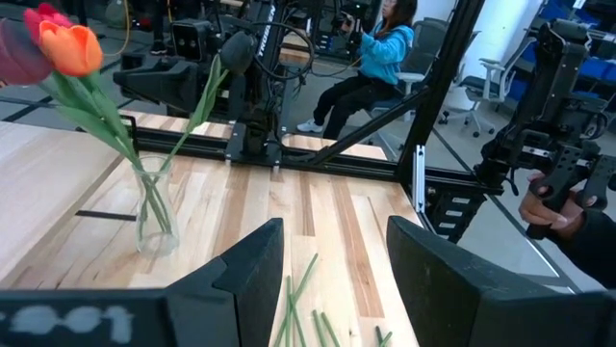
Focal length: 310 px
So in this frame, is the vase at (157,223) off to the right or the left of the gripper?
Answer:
left
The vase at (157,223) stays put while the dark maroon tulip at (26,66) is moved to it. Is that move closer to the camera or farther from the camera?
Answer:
farther
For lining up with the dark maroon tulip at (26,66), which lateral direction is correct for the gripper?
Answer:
left
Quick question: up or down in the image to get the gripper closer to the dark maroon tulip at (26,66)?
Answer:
up
